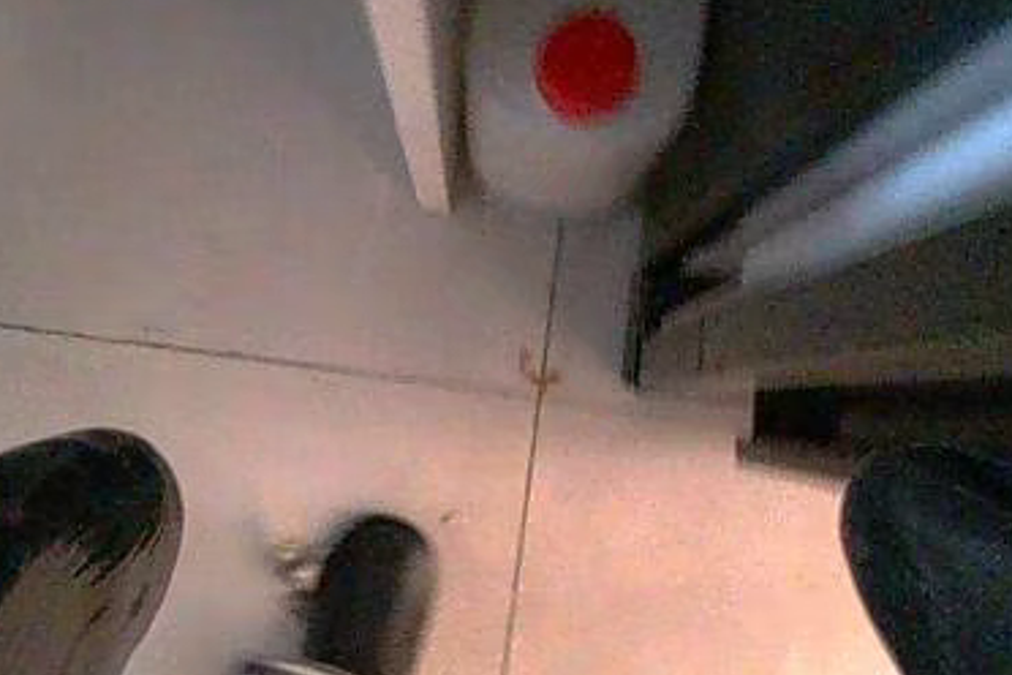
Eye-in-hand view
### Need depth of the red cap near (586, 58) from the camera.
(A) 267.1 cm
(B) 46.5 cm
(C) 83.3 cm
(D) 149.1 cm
B

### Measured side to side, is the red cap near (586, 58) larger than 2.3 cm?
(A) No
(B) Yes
B

